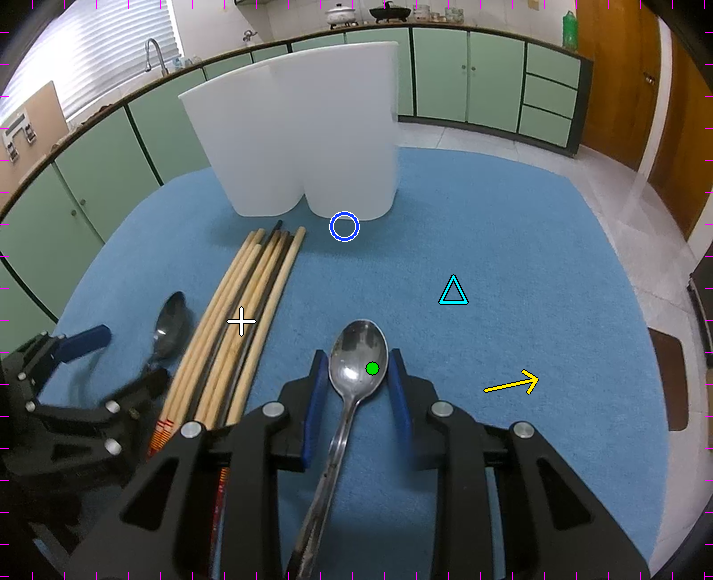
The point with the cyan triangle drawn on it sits 15 centimetres from the camera.
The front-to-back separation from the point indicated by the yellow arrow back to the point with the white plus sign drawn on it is 4 centimetres.
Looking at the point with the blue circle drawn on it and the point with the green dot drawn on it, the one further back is the point with the blue circle drawn on it.
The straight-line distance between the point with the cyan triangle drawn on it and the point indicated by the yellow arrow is 7 centimetres.
